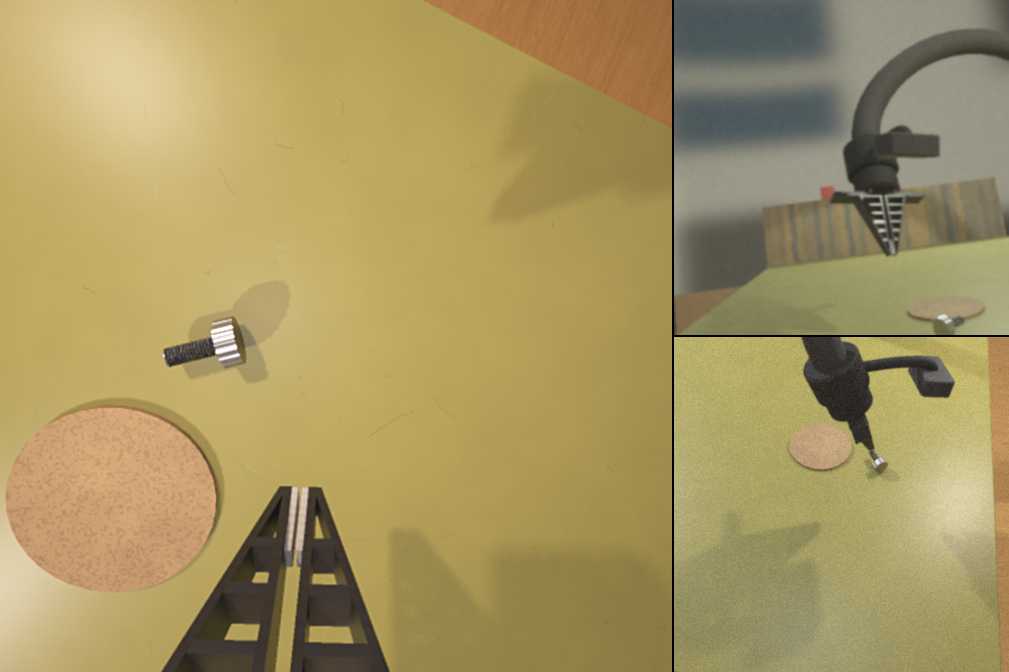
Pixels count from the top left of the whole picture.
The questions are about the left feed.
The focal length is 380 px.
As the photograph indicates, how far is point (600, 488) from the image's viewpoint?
231 mm

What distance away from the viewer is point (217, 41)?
0.574 ft

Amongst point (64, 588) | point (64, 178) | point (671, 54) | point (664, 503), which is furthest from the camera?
point (671, 54)

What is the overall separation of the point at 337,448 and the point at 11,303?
6.98 inches

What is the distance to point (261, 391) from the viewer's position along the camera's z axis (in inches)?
7.90

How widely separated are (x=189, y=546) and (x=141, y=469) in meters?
0.050

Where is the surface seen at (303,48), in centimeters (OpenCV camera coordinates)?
(-1.5, -13.6, 17.9)

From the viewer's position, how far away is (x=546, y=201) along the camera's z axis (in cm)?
20.2

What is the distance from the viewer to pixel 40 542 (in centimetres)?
19.6

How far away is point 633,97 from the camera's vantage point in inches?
35.51

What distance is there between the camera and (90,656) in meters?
0.212

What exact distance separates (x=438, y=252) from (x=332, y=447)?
120 mm

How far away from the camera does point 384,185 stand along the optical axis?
0.629 ft

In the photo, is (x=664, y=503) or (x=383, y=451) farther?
(x=664, y=503)

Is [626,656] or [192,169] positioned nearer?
[192,169]

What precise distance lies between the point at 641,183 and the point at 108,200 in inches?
10.85

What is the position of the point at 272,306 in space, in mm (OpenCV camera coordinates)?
(-32, -15, 195)
